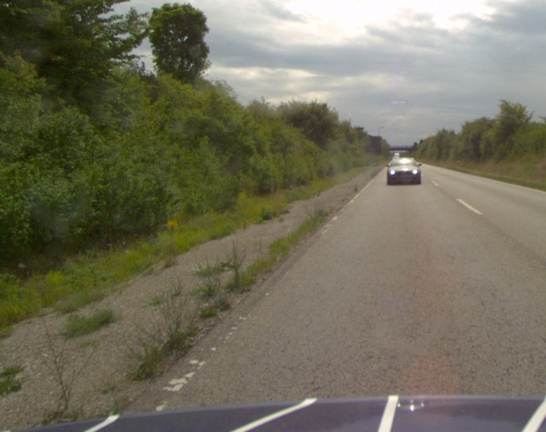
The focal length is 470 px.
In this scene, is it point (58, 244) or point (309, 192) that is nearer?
point (58, 244)

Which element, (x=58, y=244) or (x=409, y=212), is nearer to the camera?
(x=58, y=244)

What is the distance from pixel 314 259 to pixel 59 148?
5695 millimetres

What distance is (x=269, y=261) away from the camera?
7.99 m

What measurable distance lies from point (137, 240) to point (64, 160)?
205cm

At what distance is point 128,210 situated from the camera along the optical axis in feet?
34.9

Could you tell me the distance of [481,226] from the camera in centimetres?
966

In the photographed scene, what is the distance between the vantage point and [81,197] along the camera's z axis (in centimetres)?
867

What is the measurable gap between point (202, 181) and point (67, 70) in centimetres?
478

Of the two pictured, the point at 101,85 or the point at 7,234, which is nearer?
the point at 7,234

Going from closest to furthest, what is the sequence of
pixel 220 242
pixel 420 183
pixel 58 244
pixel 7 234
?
pixel 7 234 < pixel 58 244 < pixel 220 242 < pixel 420 183

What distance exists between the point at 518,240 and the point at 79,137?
9.13m

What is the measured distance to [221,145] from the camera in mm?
19217

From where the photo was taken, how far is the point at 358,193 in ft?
67.5

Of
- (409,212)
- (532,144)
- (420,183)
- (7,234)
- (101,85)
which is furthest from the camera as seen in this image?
(532,144)

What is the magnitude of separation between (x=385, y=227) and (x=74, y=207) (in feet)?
19.4

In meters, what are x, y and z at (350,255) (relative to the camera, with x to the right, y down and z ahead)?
(1.38, 0.67, 7.93)

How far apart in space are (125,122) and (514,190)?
1480 centimetres

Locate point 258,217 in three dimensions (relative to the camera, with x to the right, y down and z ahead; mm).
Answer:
(-270, 26, 15255)

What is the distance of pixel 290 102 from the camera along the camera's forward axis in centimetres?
4613

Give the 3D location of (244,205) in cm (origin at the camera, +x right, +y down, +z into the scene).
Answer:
(-75, -38, 1664)

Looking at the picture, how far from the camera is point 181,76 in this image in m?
23.2

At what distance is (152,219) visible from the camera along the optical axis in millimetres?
11054
